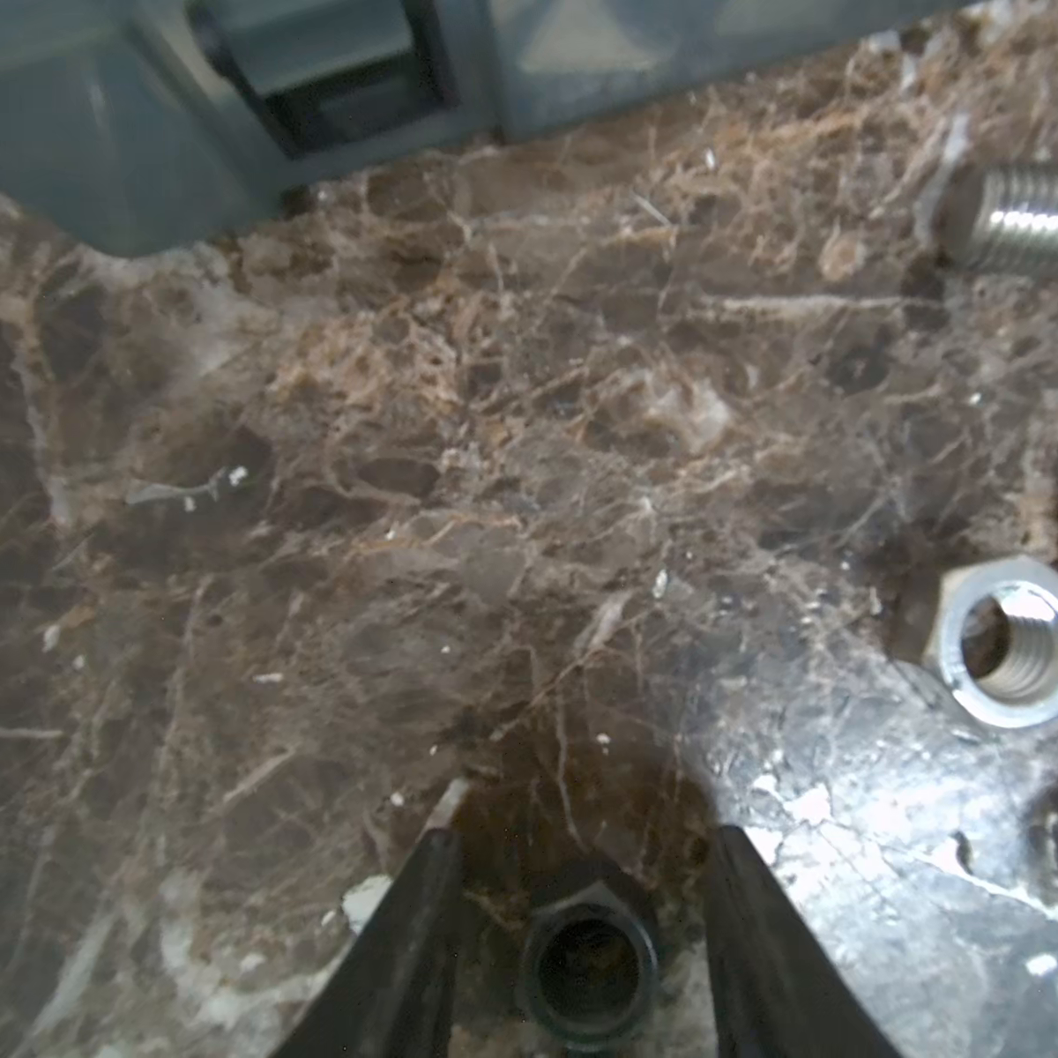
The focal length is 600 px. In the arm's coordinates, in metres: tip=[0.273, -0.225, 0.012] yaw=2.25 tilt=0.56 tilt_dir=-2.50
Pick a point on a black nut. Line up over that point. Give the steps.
Black nut: pixel (589, 953)
Spot straight below the gripper: (581, 861)
Error right in the image ~ 0.001 m
Error up in the image ~ -0.015 m
Image right, in the arm's axes = (cos(yaw), sin(yaw)) = (cos(2.25), sin(2.25)) = (-0.628, 0.778)
Image up, in the arm's axes = (-sin(yaw), cos(yaw)) = (-0.778, -0.628)
Move = error right * image right + error up * image up = 0.001 * (-0.628, 0.778) + (-0.015) * (-0.778, -0.628) = (0.011, 0.010) m
Goal = tip + move = (0.273, -0.225) + (0.011, 0.010) = (0.284, -0.215) m
Distance to move = sqrt(0.011**2 + 0.010**2) = 0.015 m
Lined up before the move (within 0.02 m)? 0.015 < 0.02, so yes
